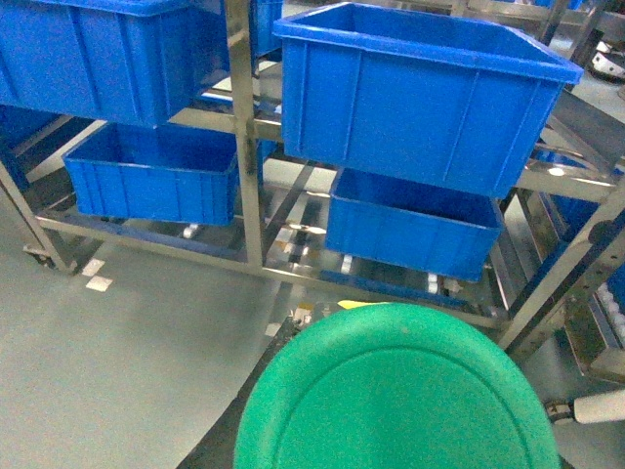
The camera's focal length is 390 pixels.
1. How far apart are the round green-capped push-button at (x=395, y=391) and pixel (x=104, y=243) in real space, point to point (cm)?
153.3 centimeters
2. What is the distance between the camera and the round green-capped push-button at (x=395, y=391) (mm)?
73 millimeters
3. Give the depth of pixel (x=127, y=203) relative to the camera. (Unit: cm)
105.8 centimeters
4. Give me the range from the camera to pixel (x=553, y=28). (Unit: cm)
112.2 centimeters
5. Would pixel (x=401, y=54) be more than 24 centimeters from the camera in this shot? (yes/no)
yes
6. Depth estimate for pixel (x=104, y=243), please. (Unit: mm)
1390 millimeters
